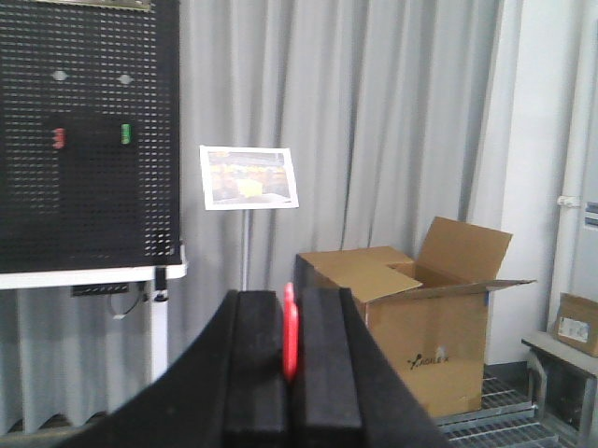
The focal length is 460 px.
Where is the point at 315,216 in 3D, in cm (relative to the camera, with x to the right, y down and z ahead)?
(12.9, 5.2, 208.9)

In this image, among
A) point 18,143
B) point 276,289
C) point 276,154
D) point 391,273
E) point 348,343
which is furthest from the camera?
point 276,289

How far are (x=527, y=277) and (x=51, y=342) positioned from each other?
6.948 feet

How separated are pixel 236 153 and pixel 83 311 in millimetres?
911

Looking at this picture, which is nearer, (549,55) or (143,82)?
(143,82)

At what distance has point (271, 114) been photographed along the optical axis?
193.5cm

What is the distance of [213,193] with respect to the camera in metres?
1.37

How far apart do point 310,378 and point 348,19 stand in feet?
6.88

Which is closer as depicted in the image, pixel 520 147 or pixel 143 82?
pixel 143 82

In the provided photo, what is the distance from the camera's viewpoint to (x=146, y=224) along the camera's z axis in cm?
117.0

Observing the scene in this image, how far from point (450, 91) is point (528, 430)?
1.42 meters

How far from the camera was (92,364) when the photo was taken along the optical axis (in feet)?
6.04

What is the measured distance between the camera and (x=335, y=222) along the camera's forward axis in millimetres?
2123

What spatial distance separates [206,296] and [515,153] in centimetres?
156.0

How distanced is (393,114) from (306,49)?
0.50 meters

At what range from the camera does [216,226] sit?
6.238 ft

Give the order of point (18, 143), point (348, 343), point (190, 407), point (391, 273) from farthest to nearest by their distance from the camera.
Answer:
point (391, 273)
point (18, 143)
point (348, 343)
point (190, 407)

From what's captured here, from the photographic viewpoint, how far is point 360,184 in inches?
84.33

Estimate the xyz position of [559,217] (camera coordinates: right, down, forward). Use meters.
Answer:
(1.285, 0.062, 2.187)

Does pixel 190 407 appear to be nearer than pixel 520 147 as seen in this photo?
Yes

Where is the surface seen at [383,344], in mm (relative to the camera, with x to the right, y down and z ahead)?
(323, 469, 1543)

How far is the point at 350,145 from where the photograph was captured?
2133mm

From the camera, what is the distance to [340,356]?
9.2 centimetres
